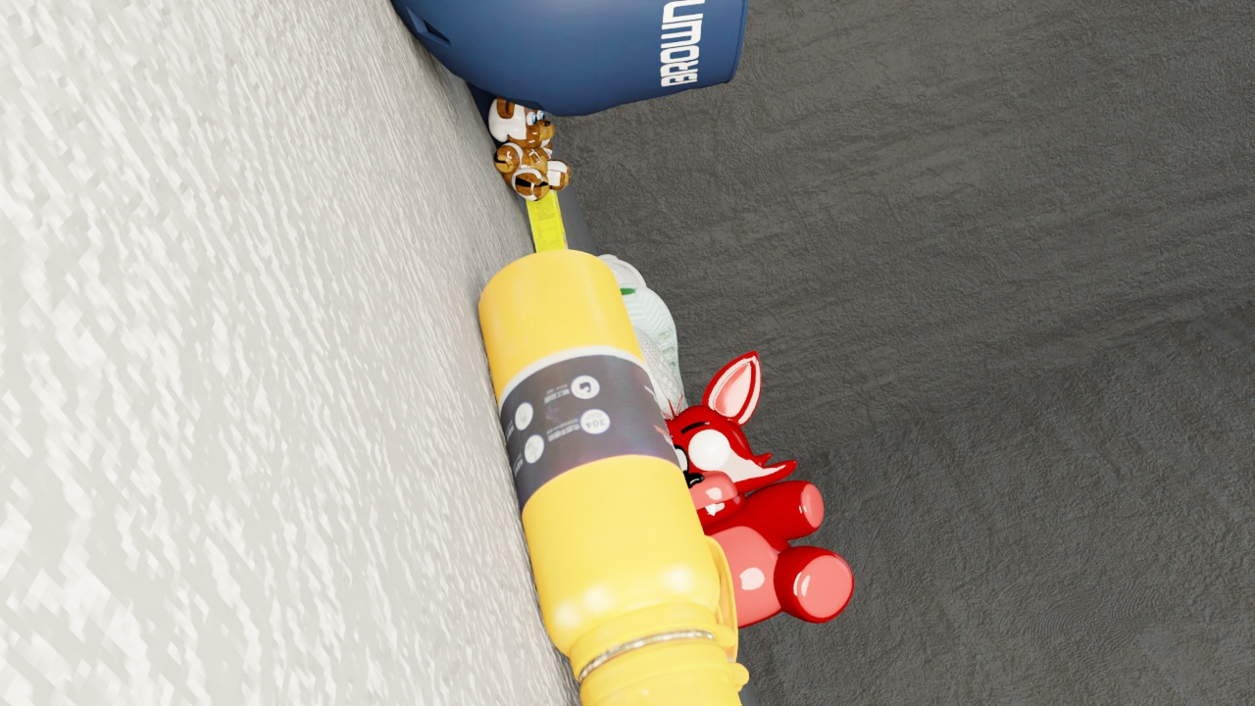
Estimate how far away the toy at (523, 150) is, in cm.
83.4
